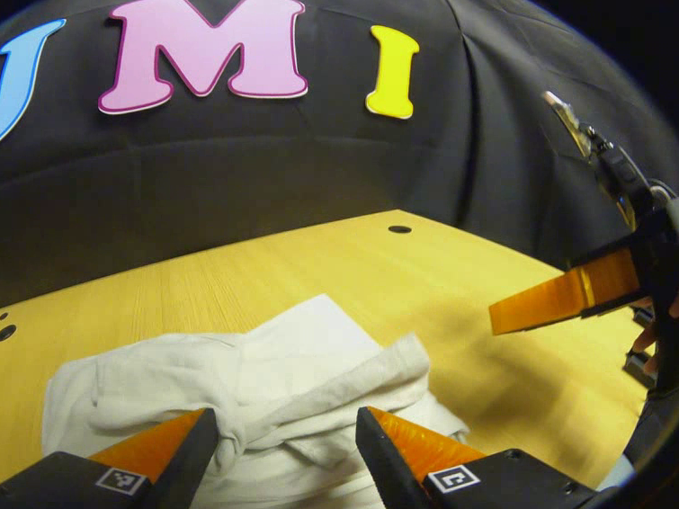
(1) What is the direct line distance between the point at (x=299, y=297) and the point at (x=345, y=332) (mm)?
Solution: They're about 120 mm apart.
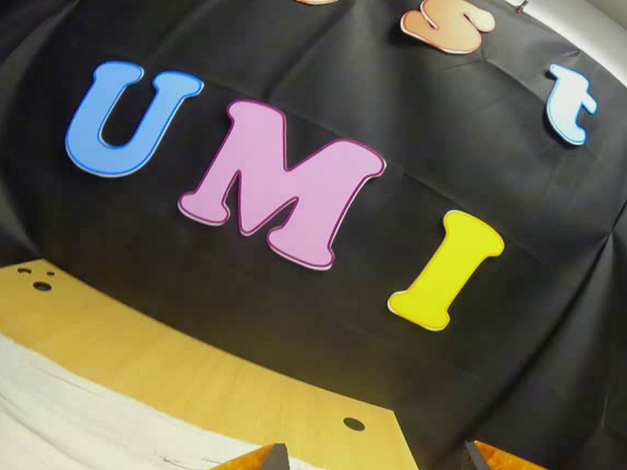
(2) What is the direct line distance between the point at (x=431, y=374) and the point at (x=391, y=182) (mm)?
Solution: They're about 541 mm apart.
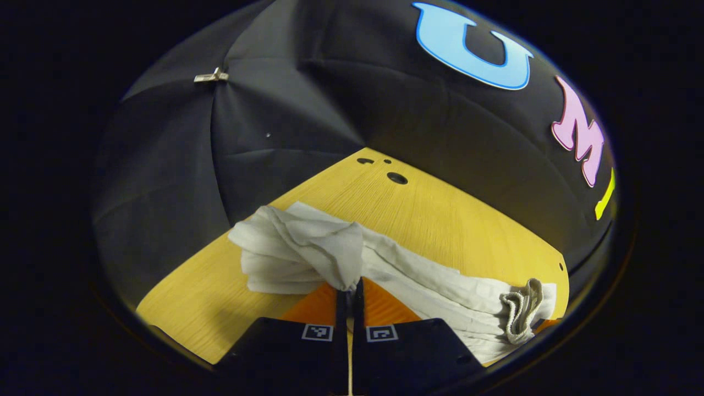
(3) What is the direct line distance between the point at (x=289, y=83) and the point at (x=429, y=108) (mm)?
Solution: They're about 390 mm apart.
